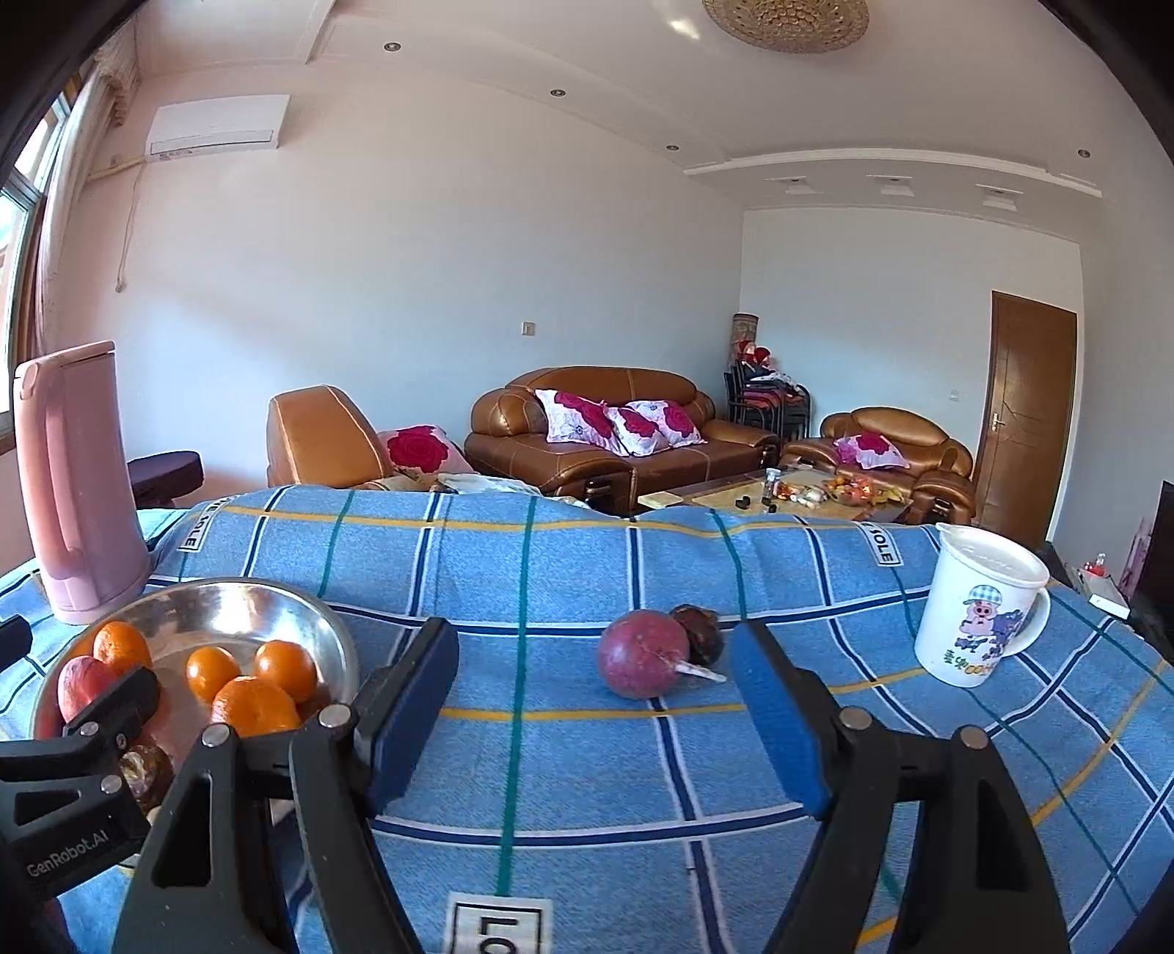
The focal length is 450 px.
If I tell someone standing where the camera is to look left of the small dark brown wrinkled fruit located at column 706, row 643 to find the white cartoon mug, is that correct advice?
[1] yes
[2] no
2
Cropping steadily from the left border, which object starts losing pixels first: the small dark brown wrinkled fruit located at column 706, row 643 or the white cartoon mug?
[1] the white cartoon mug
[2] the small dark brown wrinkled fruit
2
